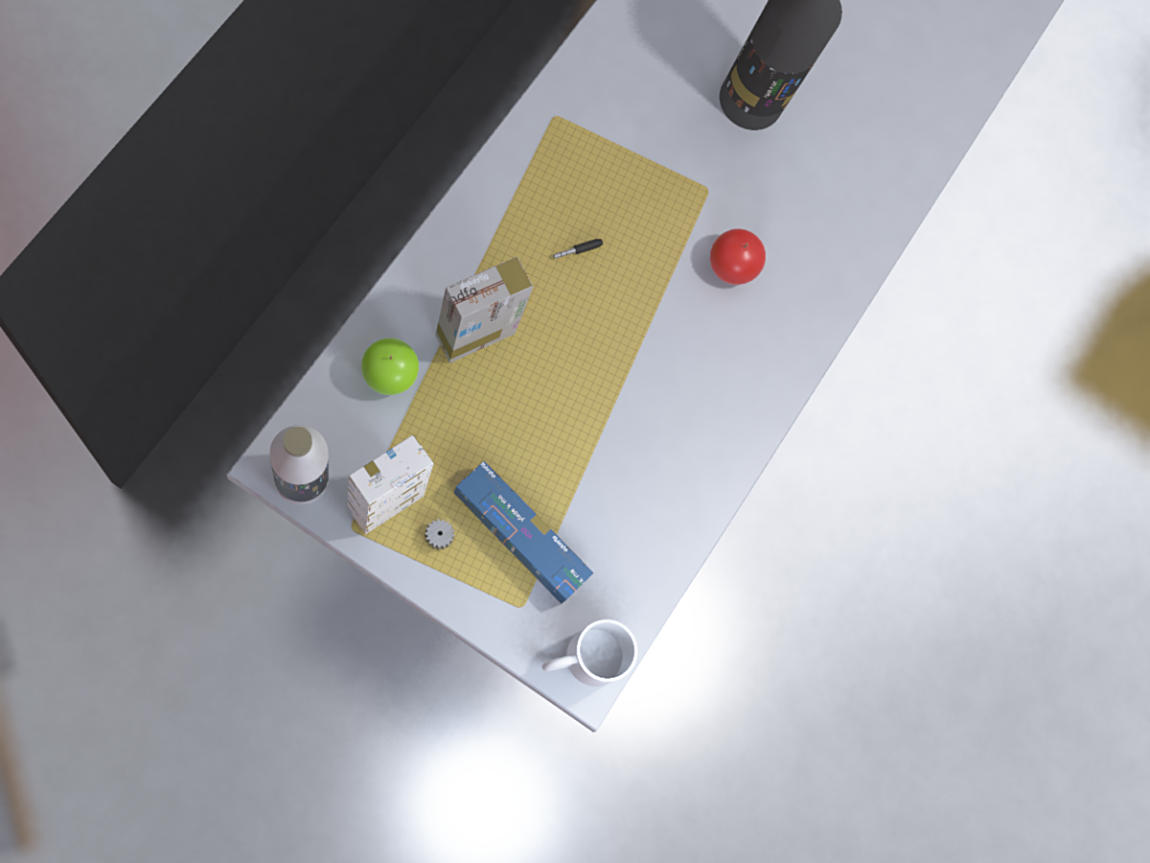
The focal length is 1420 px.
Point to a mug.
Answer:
[599, 654]

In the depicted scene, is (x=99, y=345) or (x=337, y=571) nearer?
(x=99, y=345)

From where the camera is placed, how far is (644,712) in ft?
8.306

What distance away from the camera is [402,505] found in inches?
65.09

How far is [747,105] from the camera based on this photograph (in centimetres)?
183.0

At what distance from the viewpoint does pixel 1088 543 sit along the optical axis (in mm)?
2752

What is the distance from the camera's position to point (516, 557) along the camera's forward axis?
1690 millimetres

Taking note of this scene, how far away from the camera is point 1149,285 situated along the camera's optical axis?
114.79 inches

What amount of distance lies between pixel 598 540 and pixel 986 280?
4.797ft

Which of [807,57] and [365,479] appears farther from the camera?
[807,57]

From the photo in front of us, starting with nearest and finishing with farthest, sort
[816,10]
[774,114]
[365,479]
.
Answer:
1. [365,479]
2. [816,10]
3. [774,114]

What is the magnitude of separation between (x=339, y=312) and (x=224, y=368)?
23.3 centimetres

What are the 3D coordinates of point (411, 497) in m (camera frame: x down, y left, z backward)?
(0.076, 0.188, -1.636)

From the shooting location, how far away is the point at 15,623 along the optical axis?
7.863 feet

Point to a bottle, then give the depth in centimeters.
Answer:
(300, 464), 152.1 centimeters

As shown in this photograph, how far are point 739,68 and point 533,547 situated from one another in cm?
66.1

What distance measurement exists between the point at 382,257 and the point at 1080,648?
1.513 meters

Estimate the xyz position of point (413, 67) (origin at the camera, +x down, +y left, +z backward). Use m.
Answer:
(-0.636, 0.282, -2.484)

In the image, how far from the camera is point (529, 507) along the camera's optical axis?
1667 mm
